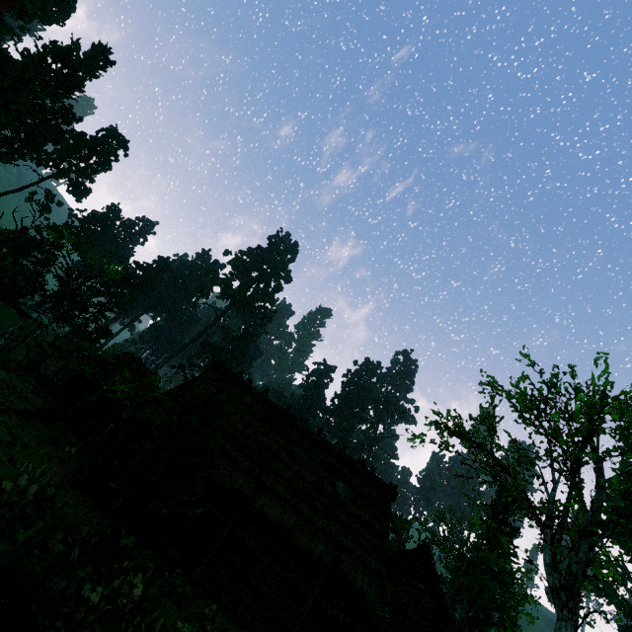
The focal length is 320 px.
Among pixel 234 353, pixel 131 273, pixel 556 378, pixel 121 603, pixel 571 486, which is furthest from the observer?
pixel 234 353

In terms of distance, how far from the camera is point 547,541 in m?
12.6

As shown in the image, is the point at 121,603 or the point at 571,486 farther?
the point at 571,486

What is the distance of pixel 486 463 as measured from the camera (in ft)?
42.9

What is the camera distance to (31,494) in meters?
9.86

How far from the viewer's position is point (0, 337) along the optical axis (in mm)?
31422

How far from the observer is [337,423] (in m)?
75.2

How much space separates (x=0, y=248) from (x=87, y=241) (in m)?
25.2

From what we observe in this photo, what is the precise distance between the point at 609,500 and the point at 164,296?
100 m

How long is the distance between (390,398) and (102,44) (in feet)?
278

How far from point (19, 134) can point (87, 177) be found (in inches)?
368

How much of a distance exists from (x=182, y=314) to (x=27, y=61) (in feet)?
159

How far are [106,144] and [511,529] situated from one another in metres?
86.5

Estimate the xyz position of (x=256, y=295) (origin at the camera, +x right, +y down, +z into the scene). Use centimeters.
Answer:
(-1364, -462, 7212)

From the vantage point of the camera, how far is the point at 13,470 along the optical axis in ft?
35.7

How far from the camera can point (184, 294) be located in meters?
77.8

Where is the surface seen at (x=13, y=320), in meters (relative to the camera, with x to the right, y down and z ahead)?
(-42.20, 0.62, 44.06)

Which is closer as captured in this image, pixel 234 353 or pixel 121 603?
pixel 121 603

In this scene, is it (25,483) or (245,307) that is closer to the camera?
(25,483)

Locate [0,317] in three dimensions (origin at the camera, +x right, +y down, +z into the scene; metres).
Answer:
(-40.97, 0.19, 41.03)

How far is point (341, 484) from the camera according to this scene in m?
15.5

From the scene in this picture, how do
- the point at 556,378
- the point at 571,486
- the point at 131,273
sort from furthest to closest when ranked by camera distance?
1. the point at 131,273
2. the point at 556,378
3. the point at 571,486

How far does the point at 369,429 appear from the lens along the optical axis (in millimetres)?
74562
